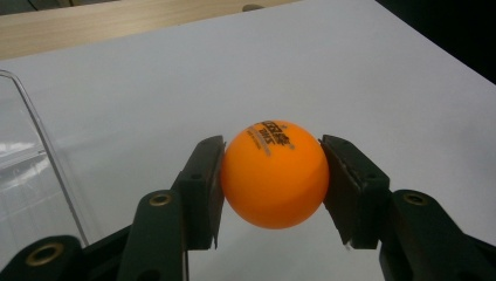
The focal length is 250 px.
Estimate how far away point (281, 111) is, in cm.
27.4
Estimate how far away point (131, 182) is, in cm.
19.6
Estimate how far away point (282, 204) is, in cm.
7.0
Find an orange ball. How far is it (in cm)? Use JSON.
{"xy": [274, 170], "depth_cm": 6.8}
